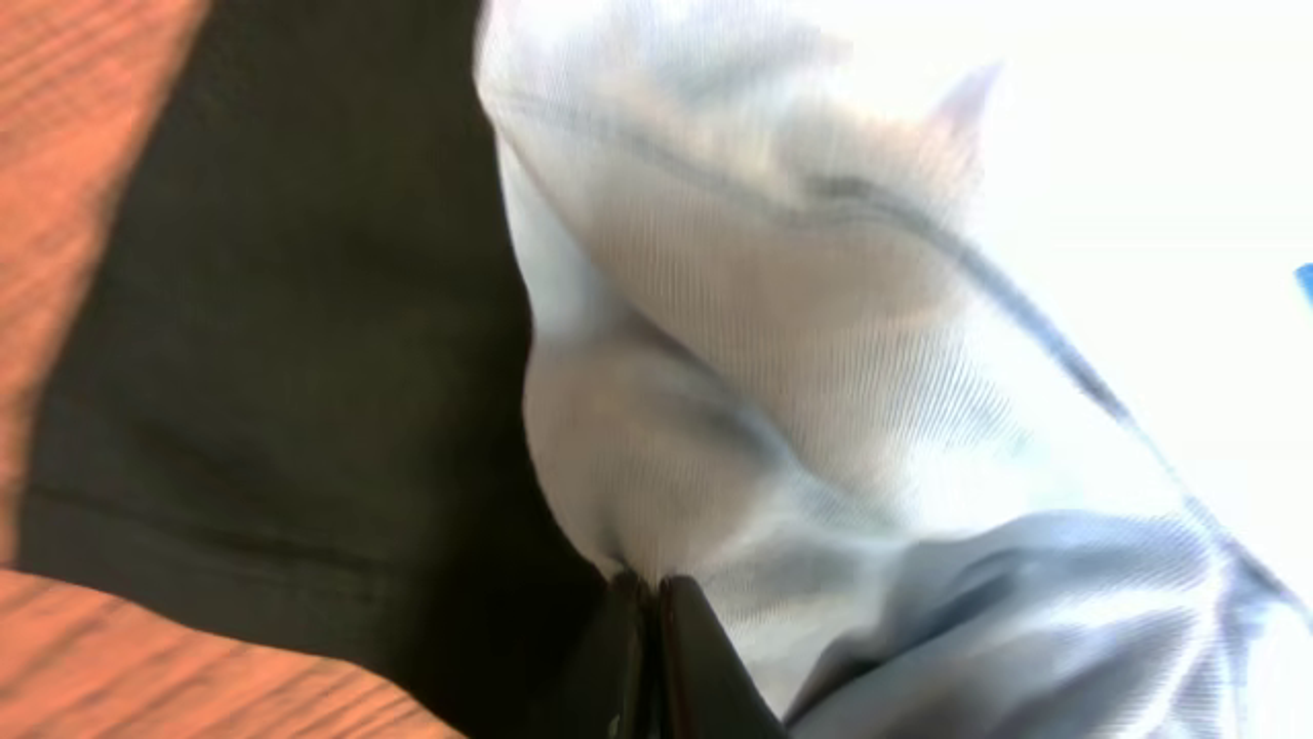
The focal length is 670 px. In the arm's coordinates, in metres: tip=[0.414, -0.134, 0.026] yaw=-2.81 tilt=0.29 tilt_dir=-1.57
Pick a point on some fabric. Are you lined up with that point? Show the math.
Fabric: pixel (836, 438)
Going straight down, the gripper lands at: (640, 560)
Gap right in the image ≈ 0.032 m
Gap up in the image ≈ 0.022 m
Image right, in the arm's axes = (cos(yaw), sin(yaw)) = (cos(-2.81), sin(-2.81)) = (-0.946, -0.326)
Image up, in the arm's axes = (-sin(yaw), cos(yaw)) = (0.326, -0.946)
Move = gap right * image right + gap up * image up = 0.032 * (-0.946, -0.326) + 0.022 * (0.326, -0.946) = (-0.023, -0.031) m
Target = tip + move = (0.414, -0.134) + (-0.023, -0.031) = (0.391, -0.165) m
Distance to move = sqrt((-0.023)^2 + (-0.031)^2) = 0.039 m
Lined up (within 0.02 m)? 0.039 >= 0.02, so no
